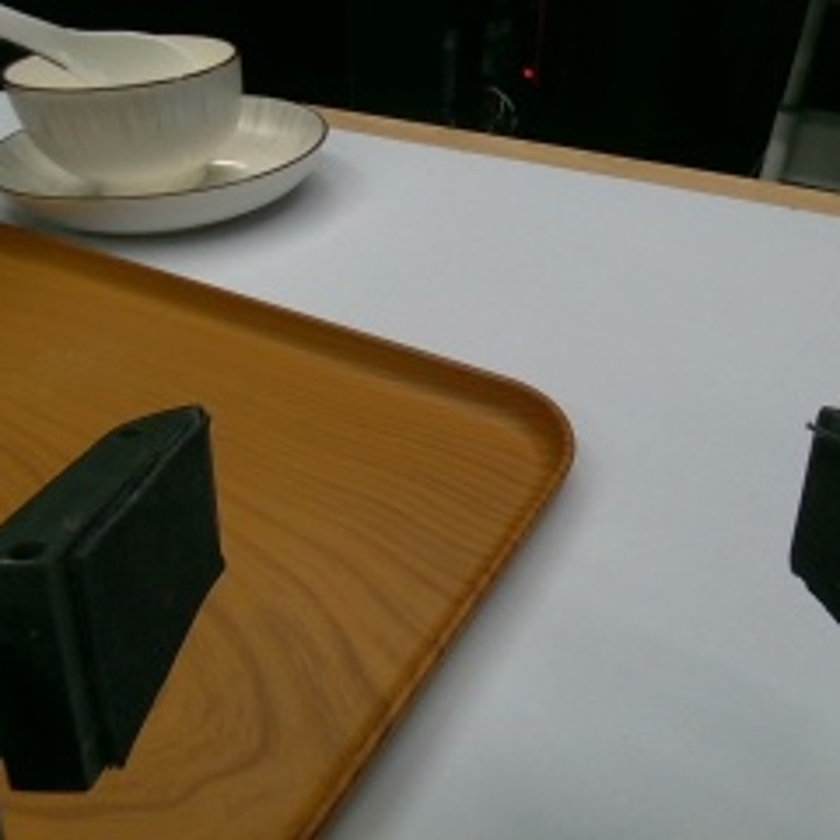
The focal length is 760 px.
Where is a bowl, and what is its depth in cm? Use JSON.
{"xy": [134, 134], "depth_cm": 38.3}
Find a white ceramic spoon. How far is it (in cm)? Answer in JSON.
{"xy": [103, 57], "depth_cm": 42.6}
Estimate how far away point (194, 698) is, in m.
0.185
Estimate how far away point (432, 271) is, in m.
0.358
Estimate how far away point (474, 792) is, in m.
0.170
